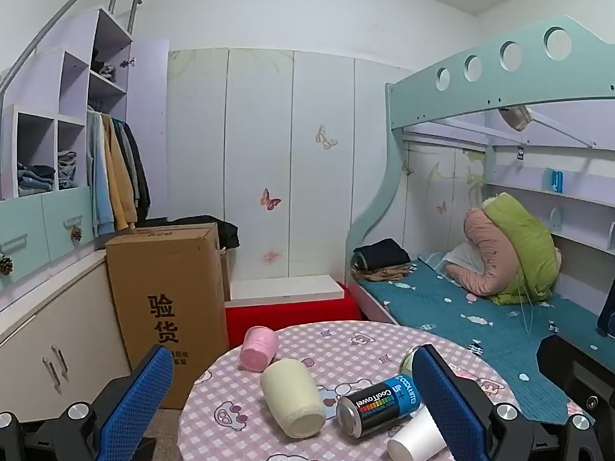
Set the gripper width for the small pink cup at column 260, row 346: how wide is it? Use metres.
0.060m
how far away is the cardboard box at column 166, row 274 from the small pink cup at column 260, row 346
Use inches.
28.4in
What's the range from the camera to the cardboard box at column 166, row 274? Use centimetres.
110.3cm
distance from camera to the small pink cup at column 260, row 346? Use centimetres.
53.1cm
